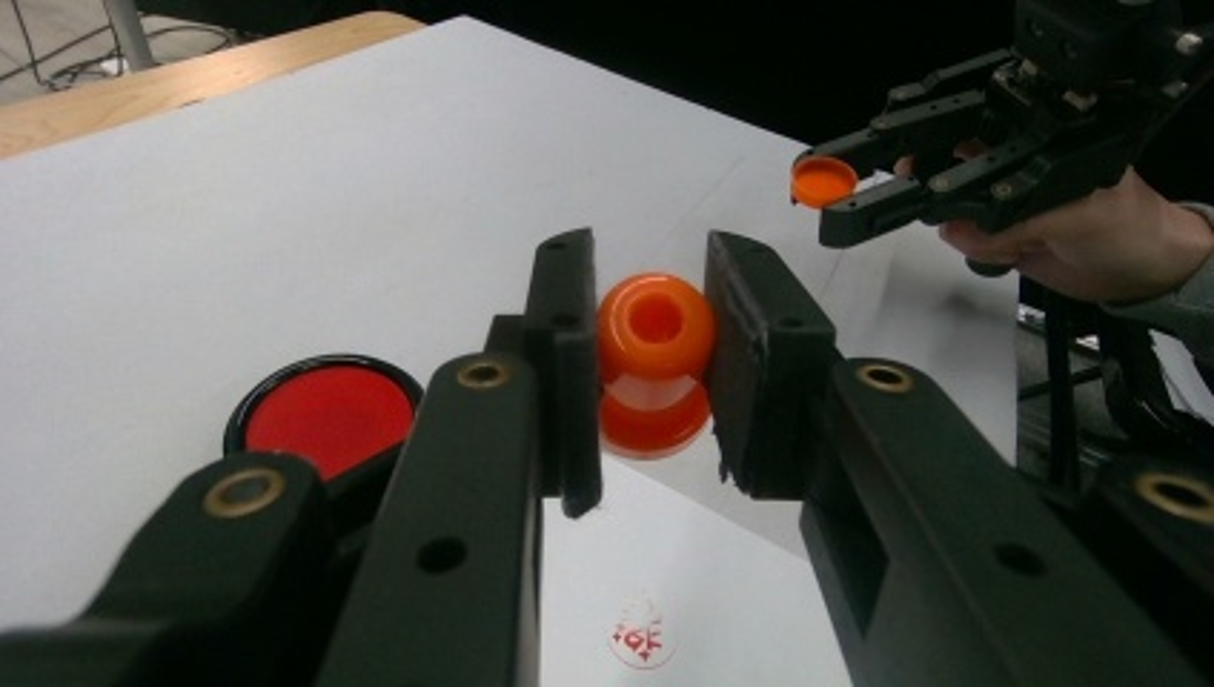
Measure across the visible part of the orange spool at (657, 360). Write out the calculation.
Real span ≈ 3.0 cm
Edge pixels: (657, 273), (657, 456)
Apparent span = 456 - 273 = 183 px
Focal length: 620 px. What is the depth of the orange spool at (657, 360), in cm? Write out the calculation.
Distance = focal length * real span / apparent span = 620 * 3.0 / 183 = 10.2 cm
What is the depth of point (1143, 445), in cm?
74.0
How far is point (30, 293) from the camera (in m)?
0.254
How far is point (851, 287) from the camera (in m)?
0.358
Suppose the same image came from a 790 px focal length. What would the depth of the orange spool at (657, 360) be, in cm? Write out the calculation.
Distance = focal length * real span / apparent span = 790 * 3.0 / 183 = 13.0 cm
